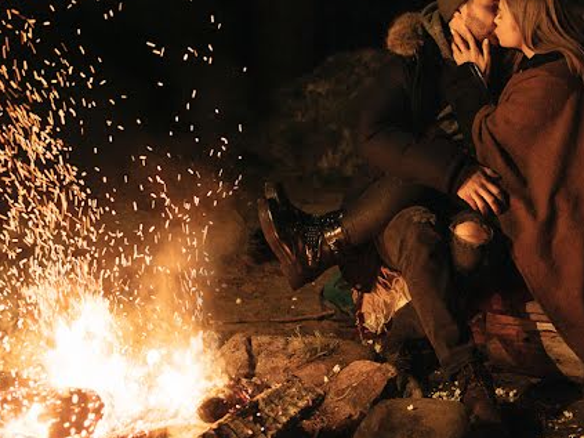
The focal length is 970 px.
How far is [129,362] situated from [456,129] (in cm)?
196

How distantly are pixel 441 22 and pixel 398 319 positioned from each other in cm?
150

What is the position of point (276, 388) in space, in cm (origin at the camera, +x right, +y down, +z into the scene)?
(-6, 72, 419)

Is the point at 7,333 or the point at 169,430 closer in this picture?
the point at 169,430

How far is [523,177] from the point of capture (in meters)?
4.30

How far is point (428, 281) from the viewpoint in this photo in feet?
14.3

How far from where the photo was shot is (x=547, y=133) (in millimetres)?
4196

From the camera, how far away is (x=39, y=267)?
5.96 m

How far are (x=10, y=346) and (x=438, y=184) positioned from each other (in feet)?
7.64

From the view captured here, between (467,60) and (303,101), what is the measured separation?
4367 millimetres

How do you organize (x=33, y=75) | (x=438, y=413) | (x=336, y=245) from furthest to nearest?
1. (x=33, y=75)
2. (x=336, y=245)
3. (x=438, y=413)

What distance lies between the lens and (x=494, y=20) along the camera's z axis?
4459 millimetres

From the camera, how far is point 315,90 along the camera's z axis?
29.2 feet

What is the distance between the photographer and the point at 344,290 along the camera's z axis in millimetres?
5675

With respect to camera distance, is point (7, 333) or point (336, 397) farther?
point (7, 333)

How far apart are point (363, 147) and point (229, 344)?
1210mm

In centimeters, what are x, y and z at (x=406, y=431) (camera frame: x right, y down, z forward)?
(47, 86, 394)

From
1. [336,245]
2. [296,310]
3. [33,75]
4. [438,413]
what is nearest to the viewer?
[438,413]

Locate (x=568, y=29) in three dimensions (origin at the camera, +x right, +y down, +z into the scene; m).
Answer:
(1.24, -0.85, 4.26)

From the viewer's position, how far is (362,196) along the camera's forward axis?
15.5 feet

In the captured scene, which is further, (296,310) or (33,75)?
(33,75)

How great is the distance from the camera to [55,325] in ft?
16.7

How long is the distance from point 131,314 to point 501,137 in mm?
2391
